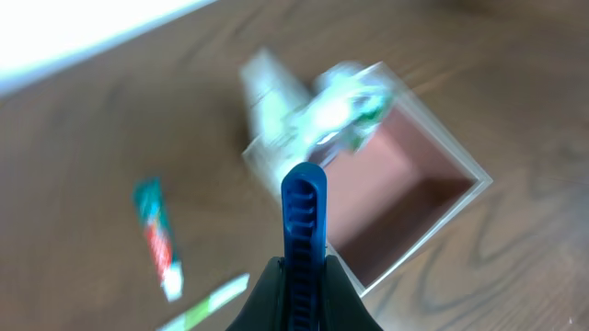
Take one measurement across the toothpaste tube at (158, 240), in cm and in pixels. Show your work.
Actual span ≈ 15.5 cm
Edge pixels: (144, 182), (174, 299)
Span in pixels = √((174 − 144)² + (299 − 182)²) = 121 px
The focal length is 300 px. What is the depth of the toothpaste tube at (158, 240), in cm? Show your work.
Depth = focal length × actual span / span in pixels = 300 × 15.5 / 121 = 38.4 cm
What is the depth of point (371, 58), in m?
0.493
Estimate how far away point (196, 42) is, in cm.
48.0
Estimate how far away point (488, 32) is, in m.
0.530
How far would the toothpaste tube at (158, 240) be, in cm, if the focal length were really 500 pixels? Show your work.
Depth = focal length × actual span / span in pixels = 500 × 15.5 / 121 = 64.0 cm
